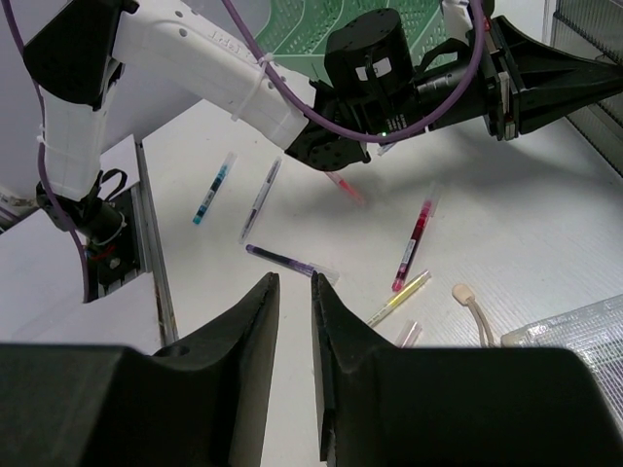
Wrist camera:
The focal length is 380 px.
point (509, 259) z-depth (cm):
36.6
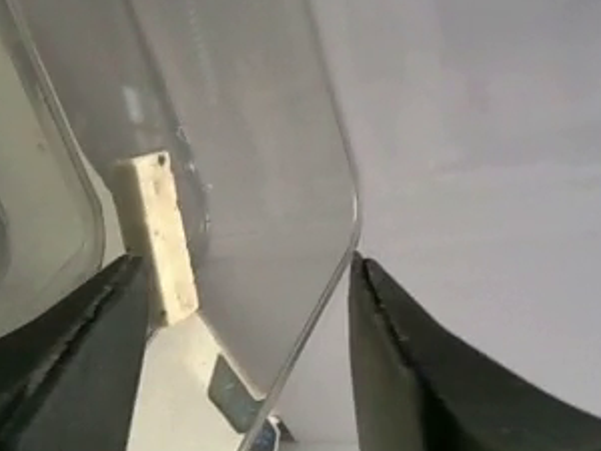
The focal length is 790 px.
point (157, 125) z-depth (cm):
30.9
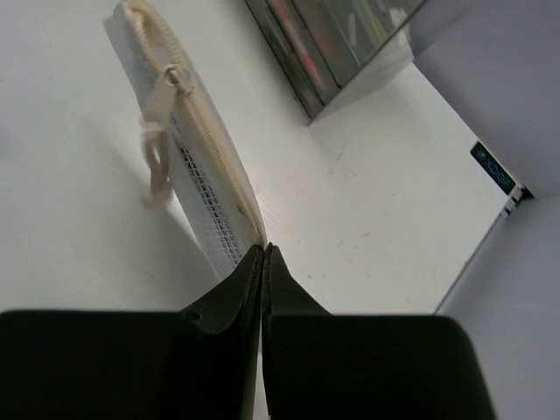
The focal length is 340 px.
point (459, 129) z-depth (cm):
59.9
